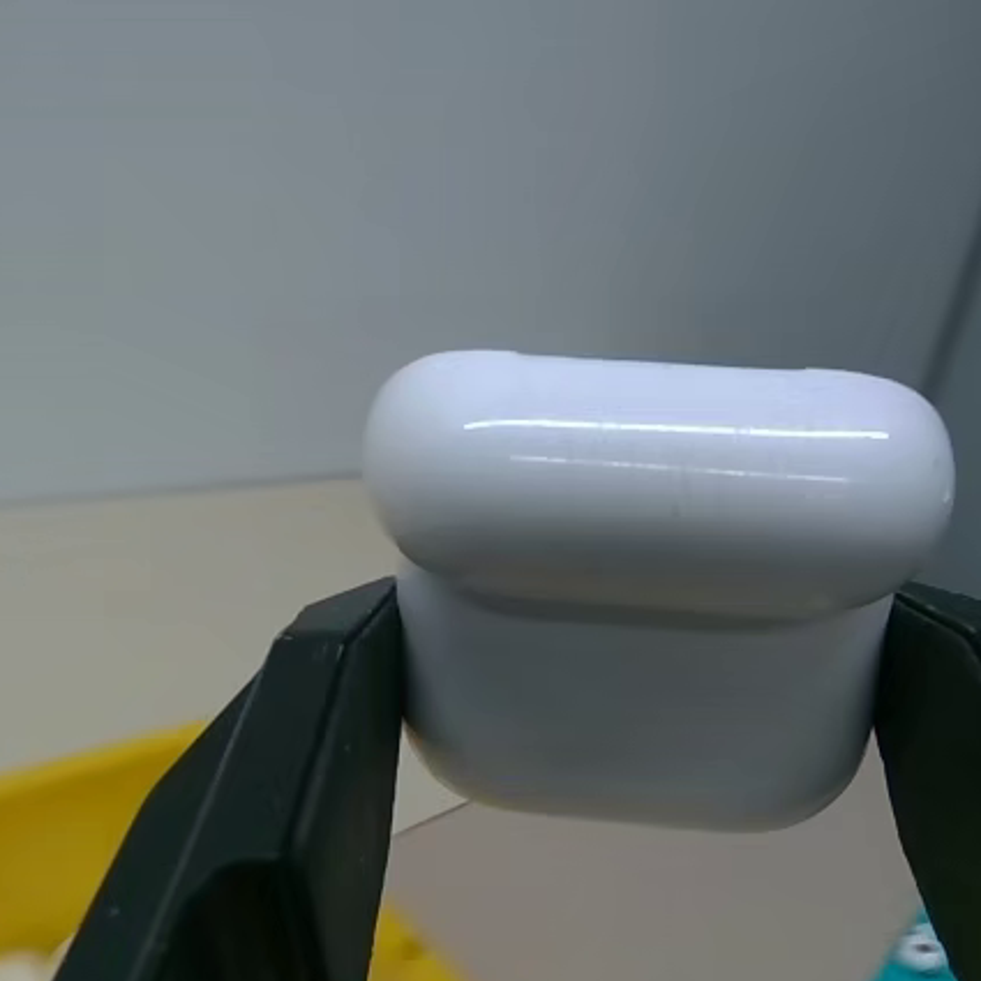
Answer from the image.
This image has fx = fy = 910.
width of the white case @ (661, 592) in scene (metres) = 0.047
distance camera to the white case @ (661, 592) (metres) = 0.079
